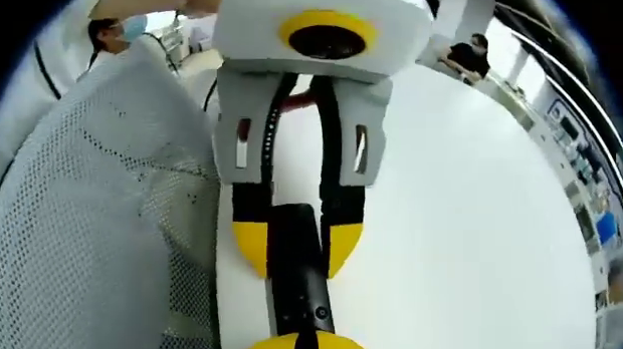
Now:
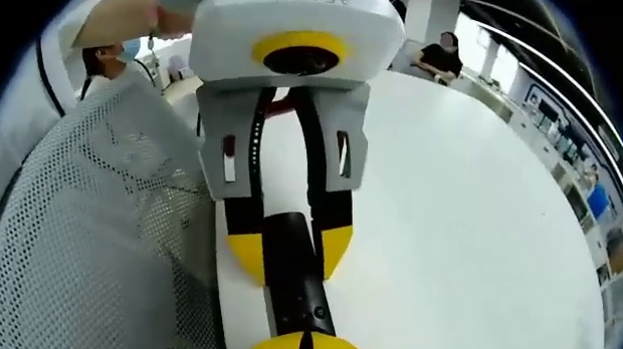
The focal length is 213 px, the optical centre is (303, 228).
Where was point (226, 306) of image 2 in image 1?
[225, 297]
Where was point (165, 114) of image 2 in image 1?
[175, 93]
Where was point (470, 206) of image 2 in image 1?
[484, 217]
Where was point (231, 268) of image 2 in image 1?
[232, 257]
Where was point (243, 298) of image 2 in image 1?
[243, 290]
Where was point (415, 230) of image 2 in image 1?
[426, 237]
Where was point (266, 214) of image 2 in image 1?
[274, 203]
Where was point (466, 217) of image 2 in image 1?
[478, 229]
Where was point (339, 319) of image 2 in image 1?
[337, 322]
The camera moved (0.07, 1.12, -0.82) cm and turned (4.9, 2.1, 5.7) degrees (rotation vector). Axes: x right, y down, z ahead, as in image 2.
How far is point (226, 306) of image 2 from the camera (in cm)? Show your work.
In image 1: (225, 297)
Lens distortion: too large to triangulate
Depth by eye ~ 15.0 cm
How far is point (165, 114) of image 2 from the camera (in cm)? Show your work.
In image 1: (175, 93)
Lens distortion: too large to triangulate
Depth by eye ~ 17.1 cm
